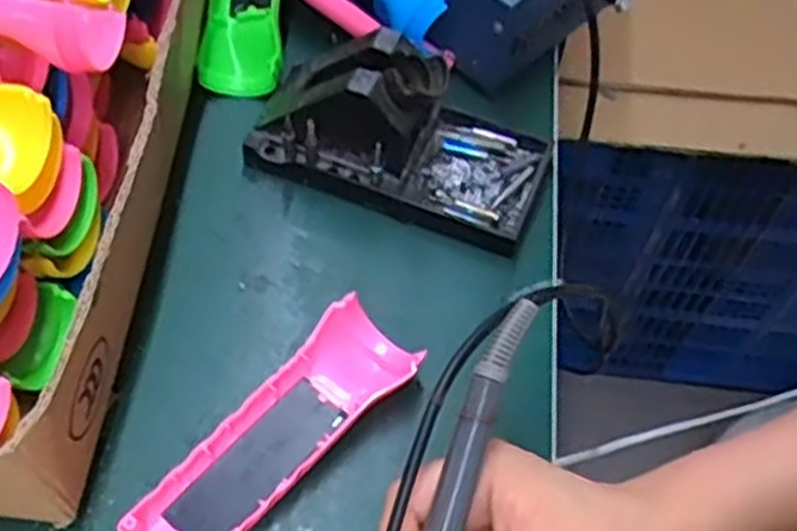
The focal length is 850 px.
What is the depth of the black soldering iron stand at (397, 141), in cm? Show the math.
Edges: (280, 87), (544, 180)
Actual size ≈ 15.0 cm
Size in pixels = √((544 − 280)² + (180 − 87)²) = 280 px
Depth = focal length × actual size / size in pixels = 850 × 15.0 / 280 = 45.5 cm
